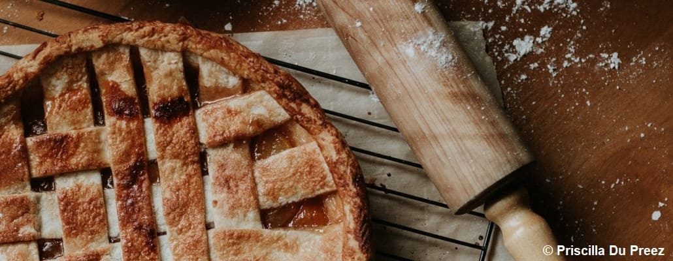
I'm about to grab the lattice pastry strip at <227, 155>. How wide is it? A rough figure will do.
Close to 23 millimetres.

How far off is the lattice pastry strip at <227, 155> from whoever took this picture? A rough figure will do.
Estimated at 478 millimetres.

